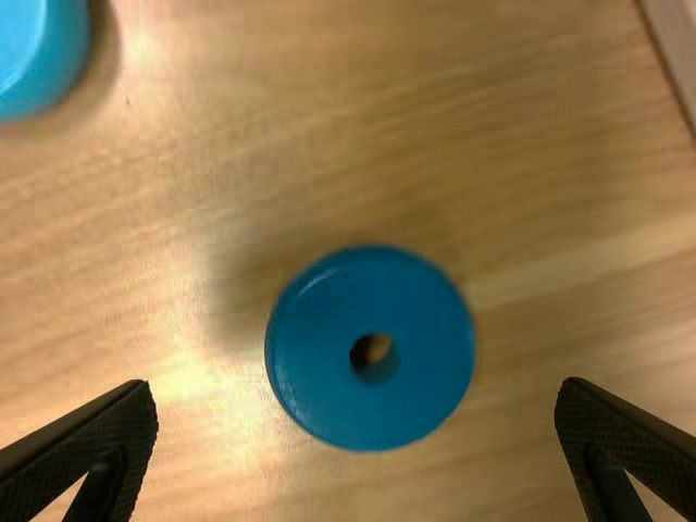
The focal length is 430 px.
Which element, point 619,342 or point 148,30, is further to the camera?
point 619,342

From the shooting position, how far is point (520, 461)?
0.524 feet

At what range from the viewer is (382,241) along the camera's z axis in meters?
0.144

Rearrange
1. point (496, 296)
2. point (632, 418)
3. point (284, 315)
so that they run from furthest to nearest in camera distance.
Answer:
1. point (496, 296)
2. point (284, 315)
3. point (632, 418)

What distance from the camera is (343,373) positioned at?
13.0 centimetres

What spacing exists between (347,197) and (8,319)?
120 millimetres

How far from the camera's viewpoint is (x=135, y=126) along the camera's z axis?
134 mm

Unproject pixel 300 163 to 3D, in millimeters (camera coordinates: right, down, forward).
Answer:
(-17, -31, 139)

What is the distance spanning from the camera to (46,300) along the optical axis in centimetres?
14.0

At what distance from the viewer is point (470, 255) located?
0.147m

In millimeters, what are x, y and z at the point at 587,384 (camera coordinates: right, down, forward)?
(43, 23, 78)

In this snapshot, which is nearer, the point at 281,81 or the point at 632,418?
the point at 632,418

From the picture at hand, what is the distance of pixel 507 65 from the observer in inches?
5.45

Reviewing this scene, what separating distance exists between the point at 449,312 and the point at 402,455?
63 millimetres

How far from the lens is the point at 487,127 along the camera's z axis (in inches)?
5.55

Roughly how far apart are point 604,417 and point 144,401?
3.14 inches

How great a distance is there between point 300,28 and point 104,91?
6.4 cm

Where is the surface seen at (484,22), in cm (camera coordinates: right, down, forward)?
(4.3, -7.6, 13.6)

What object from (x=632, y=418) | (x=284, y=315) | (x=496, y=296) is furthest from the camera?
(x=496, y=296)

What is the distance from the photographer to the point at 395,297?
0.418ft

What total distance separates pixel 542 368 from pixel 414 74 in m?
0.113

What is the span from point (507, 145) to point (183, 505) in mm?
172

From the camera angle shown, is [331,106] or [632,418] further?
[331,106]
